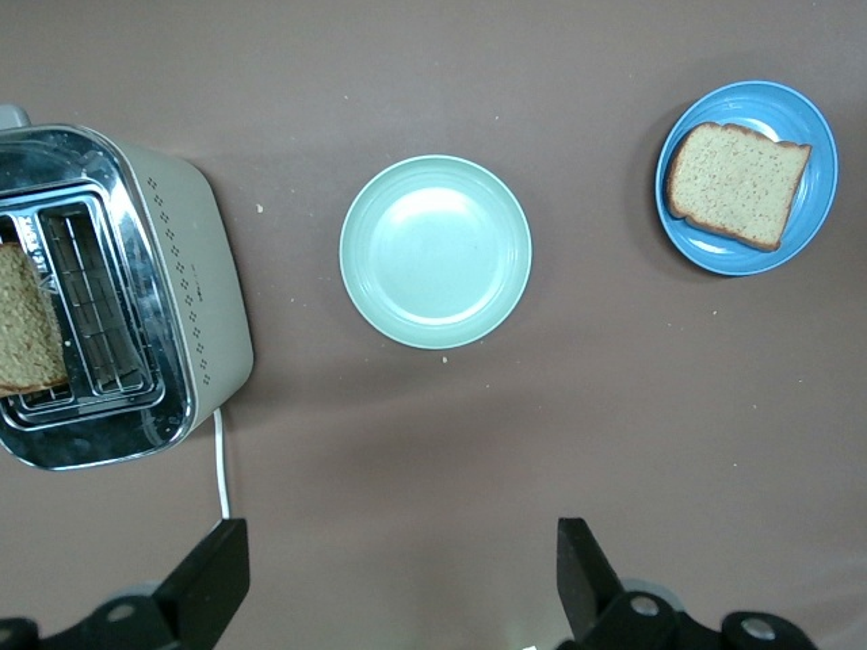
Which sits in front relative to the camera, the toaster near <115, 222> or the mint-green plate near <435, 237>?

The toaster.

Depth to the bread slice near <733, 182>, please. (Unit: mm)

550 mm.

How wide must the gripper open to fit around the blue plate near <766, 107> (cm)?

19.6 cm.

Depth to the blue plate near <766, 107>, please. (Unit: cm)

55.3 cm.

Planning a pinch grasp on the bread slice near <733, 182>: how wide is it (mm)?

140 mm.

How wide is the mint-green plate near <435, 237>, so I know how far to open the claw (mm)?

199 mm.

